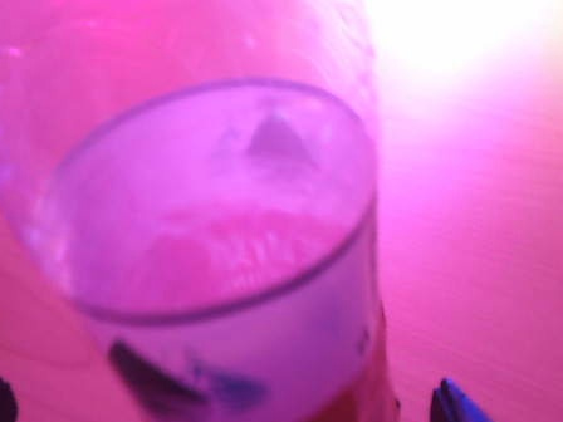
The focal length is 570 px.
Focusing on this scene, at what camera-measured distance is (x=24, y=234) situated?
29.4 centimetres

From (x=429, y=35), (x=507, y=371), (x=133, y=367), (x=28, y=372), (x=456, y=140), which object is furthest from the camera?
(x=429, y=35)

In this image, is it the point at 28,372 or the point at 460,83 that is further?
the point at 460,83

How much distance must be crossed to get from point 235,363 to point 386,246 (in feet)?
0.568

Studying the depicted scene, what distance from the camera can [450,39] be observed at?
384 mm

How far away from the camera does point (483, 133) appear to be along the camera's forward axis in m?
0.305

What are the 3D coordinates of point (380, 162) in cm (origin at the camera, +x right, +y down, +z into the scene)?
(5.2, -2.6, 30.0)

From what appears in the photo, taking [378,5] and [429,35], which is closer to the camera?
[429,35]

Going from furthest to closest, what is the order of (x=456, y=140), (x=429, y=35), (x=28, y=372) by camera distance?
(x=429, y=35)
(x=456, y=140)
(x=28, y=372)

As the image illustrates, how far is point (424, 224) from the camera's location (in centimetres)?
26.4

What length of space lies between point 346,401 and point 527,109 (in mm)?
251

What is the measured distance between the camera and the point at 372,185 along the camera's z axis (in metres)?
0.284

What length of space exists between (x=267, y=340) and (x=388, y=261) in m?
0.166

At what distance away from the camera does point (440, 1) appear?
428 mm

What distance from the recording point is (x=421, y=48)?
381 millimetres

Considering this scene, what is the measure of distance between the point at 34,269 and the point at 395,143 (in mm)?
195

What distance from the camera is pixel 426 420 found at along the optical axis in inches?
7.77

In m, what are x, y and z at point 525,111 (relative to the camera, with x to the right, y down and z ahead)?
(0.134, -0.055, 0.314)

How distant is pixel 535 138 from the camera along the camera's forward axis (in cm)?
29.6

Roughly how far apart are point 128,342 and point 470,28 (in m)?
0.369

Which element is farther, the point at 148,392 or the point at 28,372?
the point at 28,372

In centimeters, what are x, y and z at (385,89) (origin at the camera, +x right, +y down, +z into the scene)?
(6.4, -7.5, 35.1)

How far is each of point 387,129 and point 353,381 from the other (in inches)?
8.79
